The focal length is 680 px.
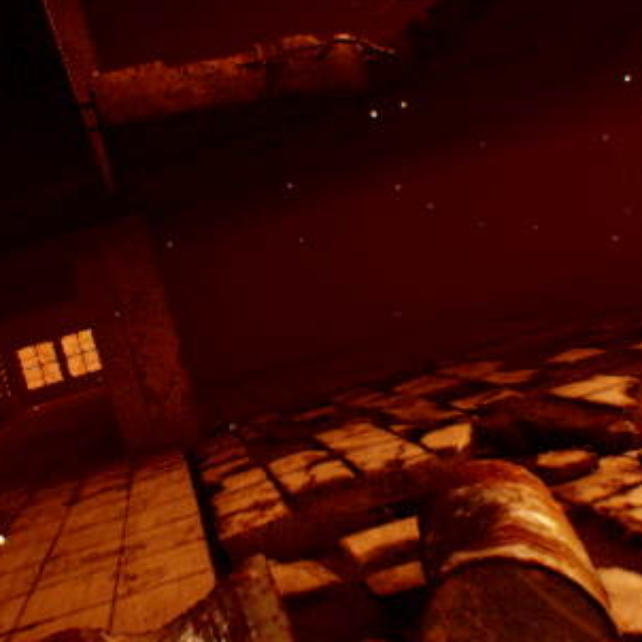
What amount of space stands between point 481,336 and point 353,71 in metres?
5.17

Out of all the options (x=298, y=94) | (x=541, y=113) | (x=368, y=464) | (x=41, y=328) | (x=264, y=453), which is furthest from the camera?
(x=41, y=328)

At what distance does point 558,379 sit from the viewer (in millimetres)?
6477

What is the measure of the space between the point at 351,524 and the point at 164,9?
7.90 meters

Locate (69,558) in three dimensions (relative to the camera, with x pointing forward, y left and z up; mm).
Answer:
(4367, 1706, -1602)

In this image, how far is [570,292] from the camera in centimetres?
1191

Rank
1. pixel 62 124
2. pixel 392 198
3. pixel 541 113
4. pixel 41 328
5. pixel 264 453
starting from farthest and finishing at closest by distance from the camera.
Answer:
pixel 41 328
pixel 392 198
pixel 541 113
pixel 264 453
pixel 62 124

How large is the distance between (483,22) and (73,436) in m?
8.58

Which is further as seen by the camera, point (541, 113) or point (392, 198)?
point (392, 198)

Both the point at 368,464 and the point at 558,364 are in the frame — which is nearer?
the point at 368,464

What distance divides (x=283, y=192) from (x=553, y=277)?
7045mm

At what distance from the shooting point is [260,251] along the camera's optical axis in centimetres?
1304

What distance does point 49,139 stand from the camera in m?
4.02

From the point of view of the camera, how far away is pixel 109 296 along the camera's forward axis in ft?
24.8

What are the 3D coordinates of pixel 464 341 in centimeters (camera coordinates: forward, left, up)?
(960, -183, -27)

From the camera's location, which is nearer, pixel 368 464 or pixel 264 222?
pixel 368 464

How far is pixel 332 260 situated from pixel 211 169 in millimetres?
7006

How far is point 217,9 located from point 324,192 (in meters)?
3.20

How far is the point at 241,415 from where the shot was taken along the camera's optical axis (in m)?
8.33

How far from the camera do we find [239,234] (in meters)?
12.9

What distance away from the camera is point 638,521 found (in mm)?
3287

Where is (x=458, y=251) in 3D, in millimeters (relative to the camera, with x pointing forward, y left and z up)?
(13995, -2545, 1356)

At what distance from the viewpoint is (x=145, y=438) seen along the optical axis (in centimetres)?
764
